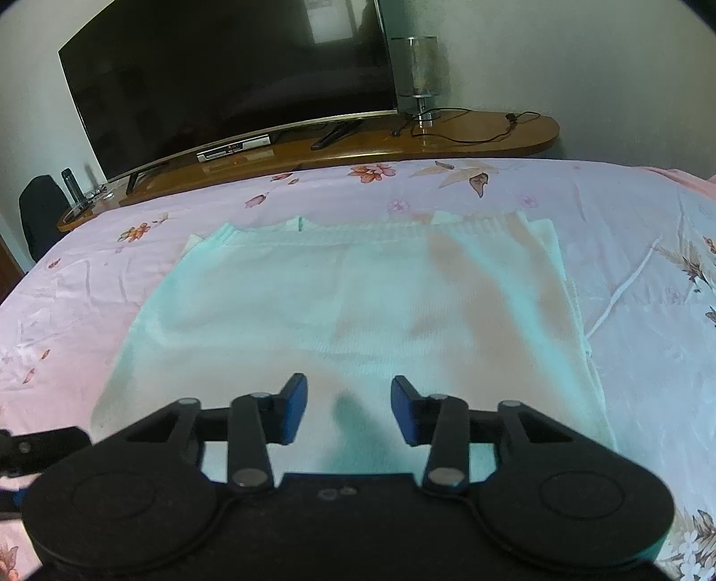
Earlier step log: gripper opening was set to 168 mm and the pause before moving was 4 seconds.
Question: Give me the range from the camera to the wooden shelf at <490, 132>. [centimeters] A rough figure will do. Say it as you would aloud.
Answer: seventy-six centimetres

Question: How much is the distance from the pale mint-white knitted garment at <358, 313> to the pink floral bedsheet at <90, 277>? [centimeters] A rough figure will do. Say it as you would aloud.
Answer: forty-four centimetres

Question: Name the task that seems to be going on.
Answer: Probably folding a garment

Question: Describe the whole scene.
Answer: A pale mint-white garment is spread out on a bed or similar surface covered with a pink and lilac floral sheet, with a black gripper in the foreground. Behind it, a large dark TV stands on a brown wooden surface, next to a clear cylindrical object and a black cable.

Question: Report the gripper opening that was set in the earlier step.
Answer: The gripper opening was set to 168 mm.

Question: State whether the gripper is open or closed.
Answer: Open

